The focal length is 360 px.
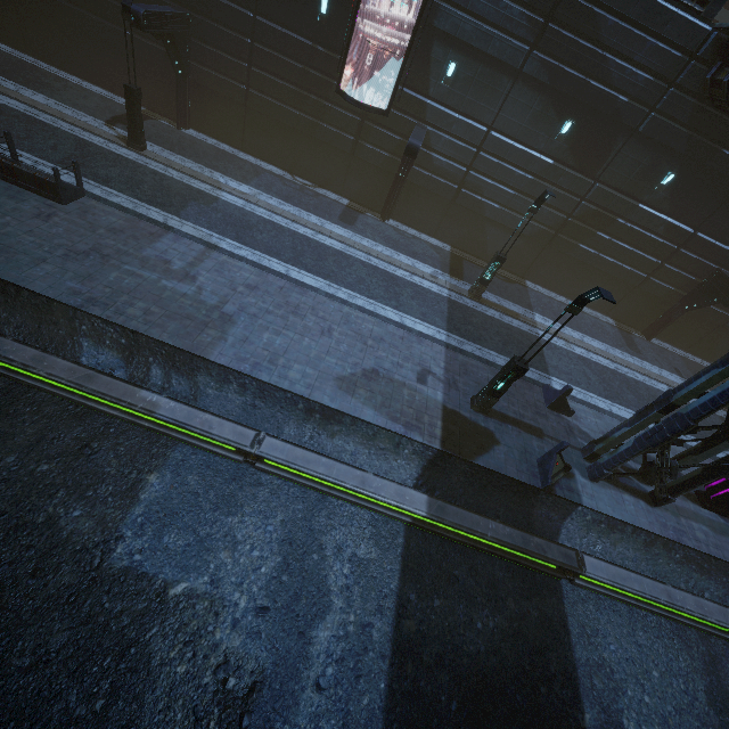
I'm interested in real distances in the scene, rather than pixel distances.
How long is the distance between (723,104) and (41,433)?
25.5m

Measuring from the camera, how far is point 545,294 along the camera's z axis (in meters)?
21.9

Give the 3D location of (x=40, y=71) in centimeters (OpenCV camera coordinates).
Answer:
(-1666, -1508, 1873)

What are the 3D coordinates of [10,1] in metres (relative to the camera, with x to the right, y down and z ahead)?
(-17.56, -18.01, 18.09)

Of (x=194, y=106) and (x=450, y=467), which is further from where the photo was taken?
(x=194, y=106)

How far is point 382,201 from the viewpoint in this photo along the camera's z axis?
2102 cm

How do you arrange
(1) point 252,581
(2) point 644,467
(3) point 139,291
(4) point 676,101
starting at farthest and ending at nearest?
(4) point 676,101
(2) point 644,467
(3) point 139,291
(1) point 252,581

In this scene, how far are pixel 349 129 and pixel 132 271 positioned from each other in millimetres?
13282

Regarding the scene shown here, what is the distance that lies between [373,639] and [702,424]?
63.4 ft

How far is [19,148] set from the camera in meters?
14.0

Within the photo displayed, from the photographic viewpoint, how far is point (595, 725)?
871 centimetres

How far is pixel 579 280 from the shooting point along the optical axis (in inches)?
861

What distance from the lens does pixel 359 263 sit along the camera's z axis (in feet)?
55.5

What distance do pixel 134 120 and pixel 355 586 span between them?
20.1 metres

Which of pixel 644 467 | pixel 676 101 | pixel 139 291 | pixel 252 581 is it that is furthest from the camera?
pixel 676 101

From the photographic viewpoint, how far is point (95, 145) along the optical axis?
52.2 feet

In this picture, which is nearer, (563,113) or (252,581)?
(252,581)

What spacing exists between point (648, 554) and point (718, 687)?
3.43m

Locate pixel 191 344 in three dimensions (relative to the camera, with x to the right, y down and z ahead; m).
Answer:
(-5.05, -0.58, 10.66)

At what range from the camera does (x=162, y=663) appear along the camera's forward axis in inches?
272

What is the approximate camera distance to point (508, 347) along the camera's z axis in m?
16.5

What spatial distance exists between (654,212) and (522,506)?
17.2m

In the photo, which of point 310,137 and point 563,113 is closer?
point 563,113
